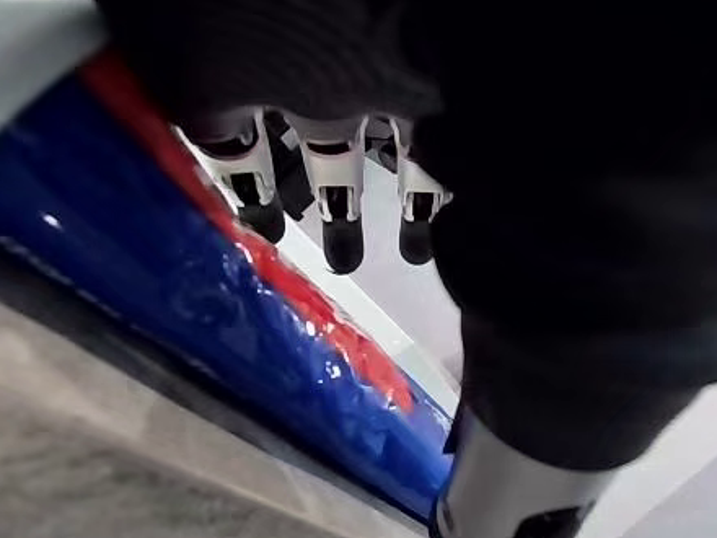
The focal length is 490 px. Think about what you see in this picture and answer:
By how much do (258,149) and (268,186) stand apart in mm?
23

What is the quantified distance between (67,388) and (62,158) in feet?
0.11

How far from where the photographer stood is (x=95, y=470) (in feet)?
0.24

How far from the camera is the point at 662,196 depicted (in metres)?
0.05

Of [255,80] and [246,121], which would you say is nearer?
[255,80]

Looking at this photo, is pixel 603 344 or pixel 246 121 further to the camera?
pixel 246 121

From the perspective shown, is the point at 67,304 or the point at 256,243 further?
the point at 256,243

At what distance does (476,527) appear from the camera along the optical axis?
9.5 cm

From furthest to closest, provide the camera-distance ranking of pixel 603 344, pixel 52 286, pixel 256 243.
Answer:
pixel 256 243 > pixel 52 286 > pixel 603 344

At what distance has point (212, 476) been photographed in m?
0.08

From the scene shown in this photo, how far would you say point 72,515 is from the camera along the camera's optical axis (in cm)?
7.3

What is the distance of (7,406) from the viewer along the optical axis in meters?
0.06

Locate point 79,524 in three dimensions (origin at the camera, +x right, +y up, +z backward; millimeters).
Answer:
(-42, -38, -74)

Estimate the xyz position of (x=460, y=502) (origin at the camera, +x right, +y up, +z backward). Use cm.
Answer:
(2.1, -4.8, -9.5)

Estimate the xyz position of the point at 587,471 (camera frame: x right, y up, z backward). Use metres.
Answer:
(0.037, -0.033, -0.074)

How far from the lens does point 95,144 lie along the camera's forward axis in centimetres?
8.0

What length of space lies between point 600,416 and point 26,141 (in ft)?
0.29

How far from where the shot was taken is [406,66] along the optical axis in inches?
2.33

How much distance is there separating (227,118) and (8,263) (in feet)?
0.14

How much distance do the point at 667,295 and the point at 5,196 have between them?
90 millimetres

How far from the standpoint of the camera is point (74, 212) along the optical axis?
0.08 meters

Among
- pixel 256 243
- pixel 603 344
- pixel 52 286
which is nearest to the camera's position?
pixel 603 344

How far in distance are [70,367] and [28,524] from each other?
2.2 cm
